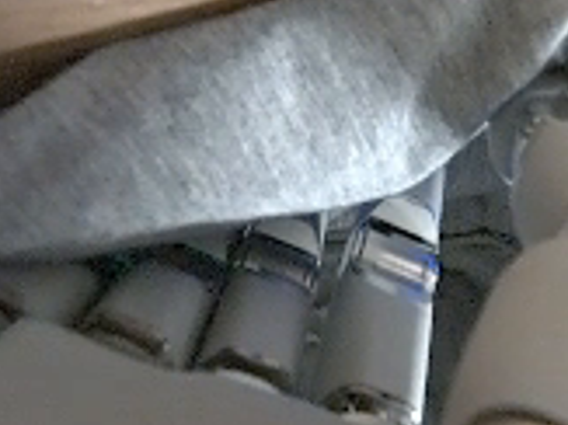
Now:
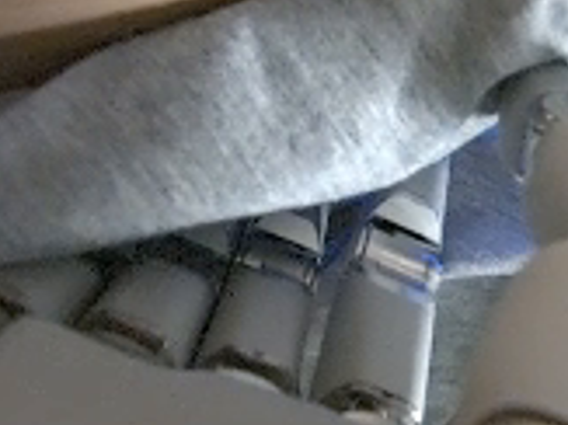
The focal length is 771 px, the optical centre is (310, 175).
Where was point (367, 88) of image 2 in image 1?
moved
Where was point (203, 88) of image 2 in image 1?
moved
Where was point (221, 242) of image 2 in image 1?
moved
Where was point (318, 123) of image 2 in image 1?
moved
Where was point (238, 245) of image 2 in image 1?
moved
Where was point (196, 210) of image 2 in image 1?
moved
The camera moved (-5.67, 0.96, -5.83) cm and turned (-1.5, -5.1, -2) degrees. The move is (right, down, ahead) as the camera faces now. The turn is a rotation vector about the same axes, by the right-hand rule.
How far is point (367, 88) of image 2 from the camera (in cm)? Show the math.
Same point in image 1: it moved, so can't triangulate
Estimated depth ~ 10.3 cm
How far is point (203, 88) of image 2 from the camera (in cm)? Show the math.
Same point in image 1: it moved, so can't triangulate
Estimated depth ~ 10.0 cm
